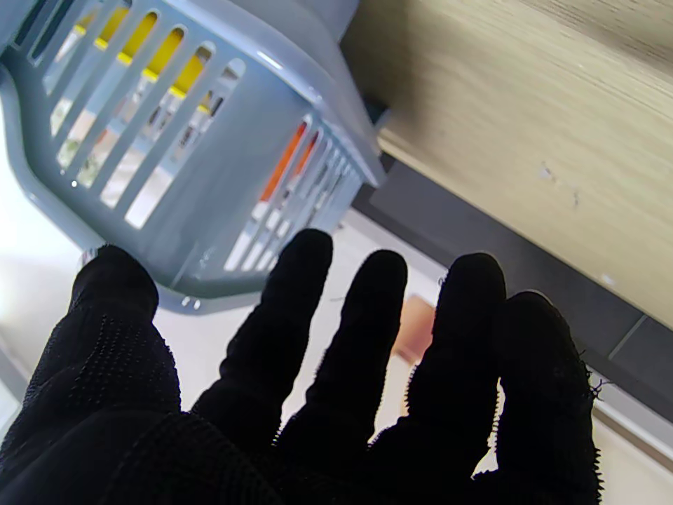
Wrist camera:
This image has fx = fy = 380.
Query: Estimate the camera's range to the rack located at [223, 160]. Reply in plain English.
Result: In camera coordinates, the rack located at [223, 160] has a depth of 190 mm.
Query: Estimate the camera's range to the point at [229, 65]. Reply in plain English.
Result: In camera coordinates, the point at [229, 65] has a depth of 191 mm.
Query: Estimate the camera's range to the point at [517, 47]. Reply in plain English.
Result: In camera coordinates, the point at [517, 47] has a depth of 183 mm.
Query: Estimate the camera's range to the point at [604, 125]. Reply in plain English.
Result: In camera coordinates, the point at [604, 125] has a depth of 199 mm.
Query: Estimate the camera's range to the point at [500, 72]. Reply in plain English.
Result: In camera coordinates, the point at [500, 72] has a depth of 210 mm.
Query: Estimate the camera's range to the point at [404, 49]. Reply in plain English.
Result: In camera coordinates, the point at [404, 49] has a depth of 248 mm.
